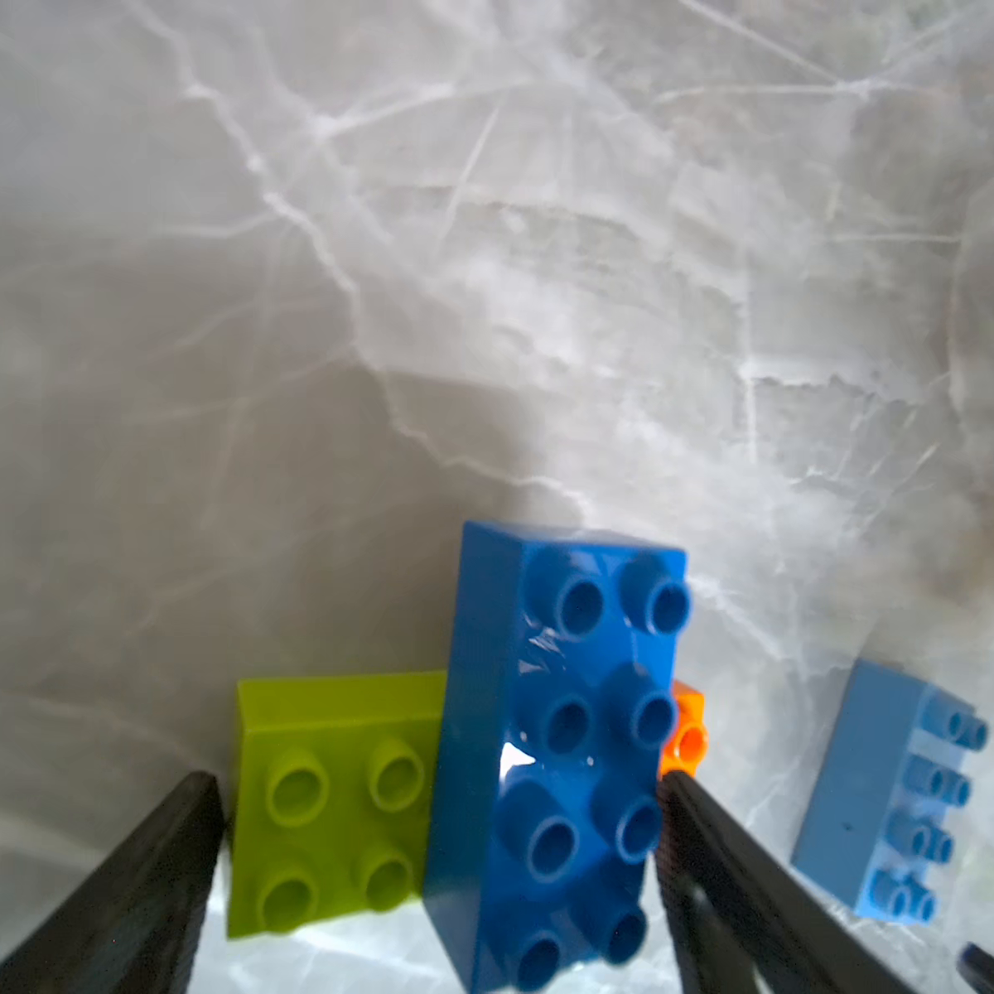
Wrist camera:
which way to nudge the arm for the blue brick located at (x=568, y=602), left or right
It's right for the blue brick located at (x=568, y=602).
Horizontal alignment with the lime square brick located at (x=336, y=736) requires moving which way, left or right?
Pretty sure it's left.
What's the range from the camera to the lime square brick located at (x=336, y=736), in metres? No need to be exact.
The camera is 0.09 m from the lime square brick located at (x=336, y=736).
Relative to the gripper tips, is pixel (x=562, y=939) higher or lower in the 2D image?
In the 2D image, pixel (x=562, y=939) appears lower than the gripper tips.
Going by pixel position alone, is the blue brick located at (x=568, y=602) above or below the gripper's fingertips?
The blue brick located at (x=568, y=602) appears above the gripper's fingertips in the image.
